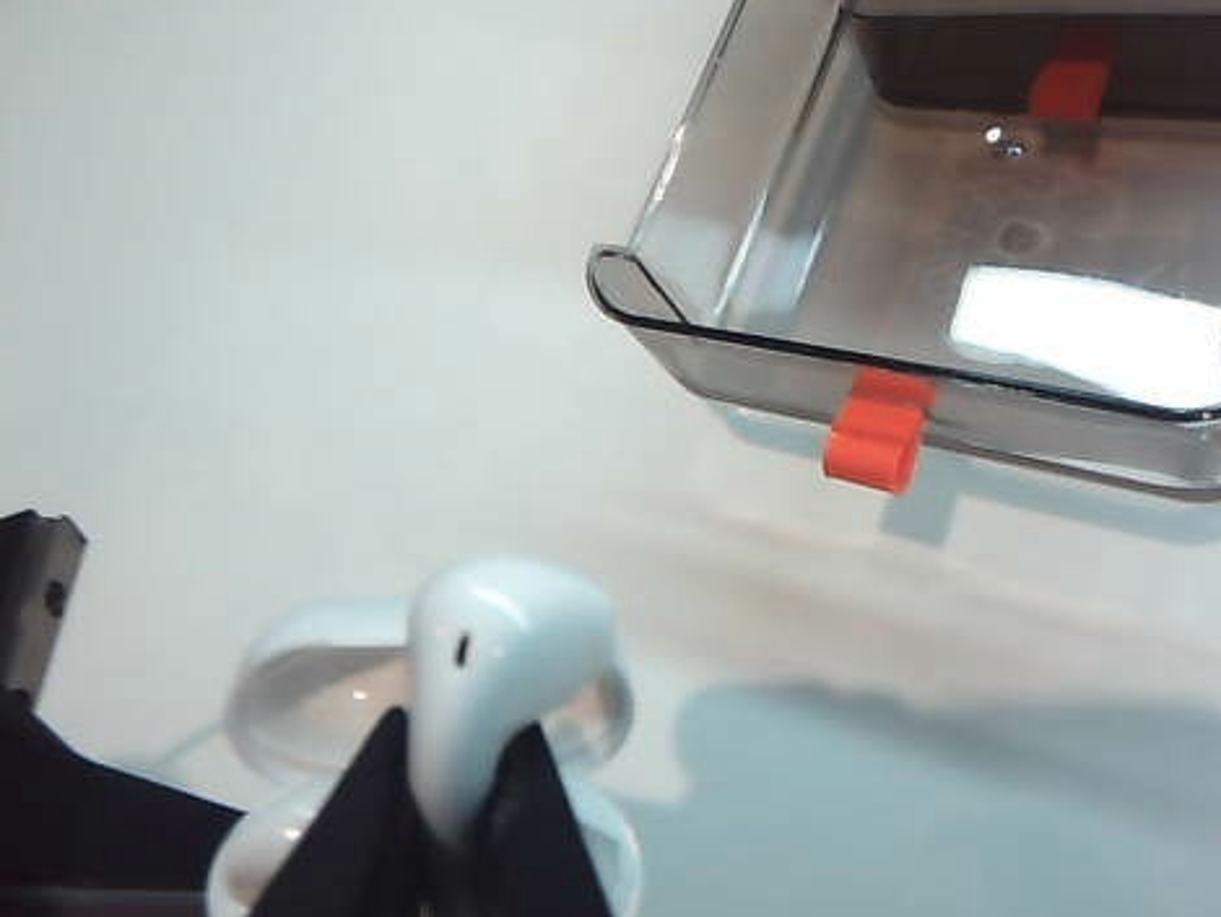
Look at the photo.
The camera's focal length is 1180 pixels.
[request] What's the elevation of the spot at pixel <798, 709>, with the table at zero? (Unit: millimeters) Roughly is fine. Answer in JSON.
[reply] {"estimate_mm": 0}
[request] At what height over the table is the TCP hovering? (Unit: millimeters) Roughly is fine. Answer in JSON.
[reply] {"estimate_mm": 194}
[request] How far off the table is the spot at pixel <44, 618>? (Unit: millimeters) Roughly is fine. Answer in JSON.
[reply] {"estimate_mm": 145}
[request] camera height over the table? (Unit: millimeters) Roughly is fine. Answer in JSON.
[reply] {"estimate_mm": 280}
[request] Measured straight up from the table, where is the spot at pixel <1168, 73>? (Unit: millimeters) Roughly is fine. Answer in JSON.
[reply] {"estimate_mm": 26}
